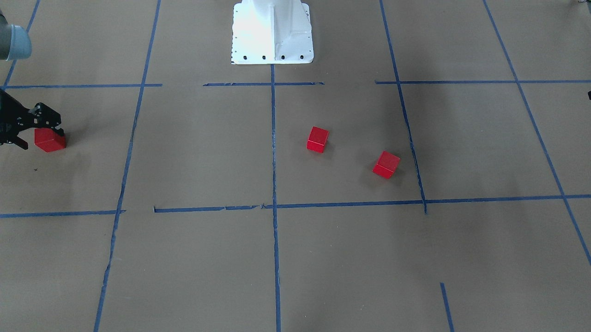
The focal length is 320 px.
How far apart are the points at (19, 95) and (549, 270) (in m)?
1.52
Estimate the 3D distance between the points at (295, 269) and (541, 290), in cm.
60.4
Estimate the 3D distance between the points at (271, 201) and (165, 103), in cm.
44.6
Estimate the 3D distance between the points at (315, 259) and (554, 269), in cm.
60.2
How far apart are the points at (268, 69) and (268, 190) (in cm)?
40.9
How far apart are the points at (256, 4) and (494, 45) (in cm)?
83.0
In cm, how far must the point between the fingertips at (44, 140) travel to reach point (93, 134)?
11.4
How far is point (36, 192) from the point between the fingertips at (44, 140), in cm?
13.9
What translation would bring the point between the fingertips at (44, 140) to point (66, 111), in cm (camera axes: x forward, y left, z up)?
12.0, 3.1, 9.5
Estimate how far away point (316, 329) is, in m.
0.72
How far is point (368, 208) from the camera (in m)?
0.85
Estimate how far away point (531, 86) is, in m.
1.04
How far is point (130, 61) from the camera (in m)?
1.01
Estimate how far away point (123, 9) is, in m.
1.10
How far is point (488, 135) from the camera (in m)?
0.96
